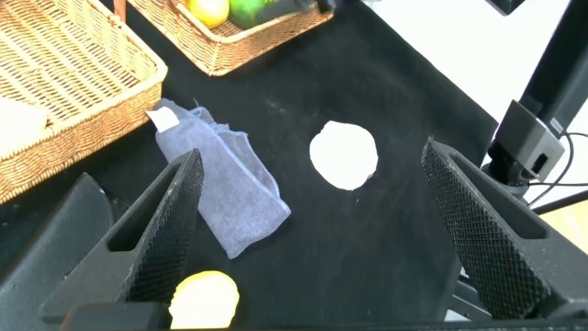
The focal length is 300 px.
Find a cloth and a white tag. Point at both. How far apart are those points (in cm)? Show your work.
Cloth: pixel (243, 210), depth ≈ 33.6 cm
White tag: pixel (162, 116), depth ≈ 35.1 cm
Offset in the image plane ≈ 14.7 cm
Depth offset = 35.1 - 33.6 = 1.5 cm
Distance = sqrt(offset in the image plane^2 + depth offset^2) = sqrt(14.7^2 + 1.5^2) = 14.8 cm
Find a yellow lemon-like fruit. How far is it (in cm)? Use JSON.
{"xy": [205, 300], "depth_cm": 25.8}
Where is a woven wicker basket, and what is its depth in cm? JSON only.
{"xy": [83, 70], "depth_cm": 36.6}
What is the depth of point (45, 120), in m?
0.308
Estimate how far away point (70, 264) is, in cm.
24.7
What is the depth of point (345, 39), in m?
0.650
